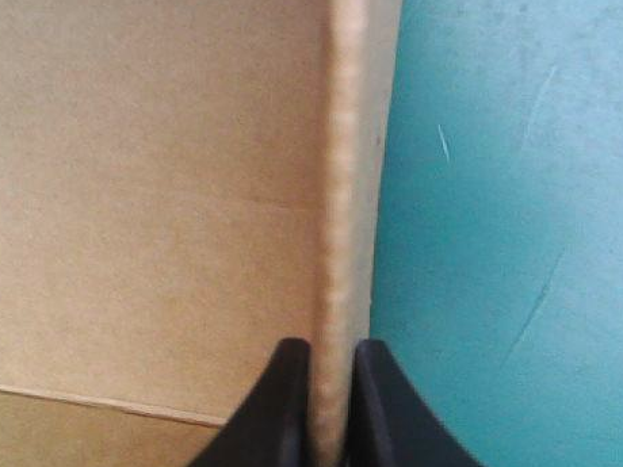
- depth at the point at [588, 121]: 18 centimeters
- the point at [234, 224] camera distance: 21 centimeters
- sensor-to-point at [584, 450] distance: 21 centimeters
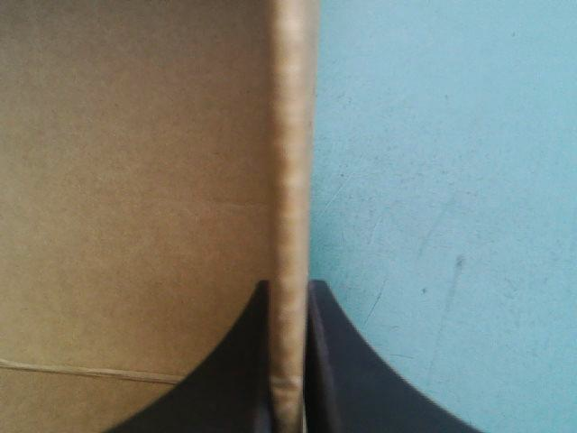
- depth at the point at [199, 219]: 16 centimeters
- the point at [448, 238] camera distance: 37 centimeters
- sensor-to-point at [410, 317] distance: 36 centimeters
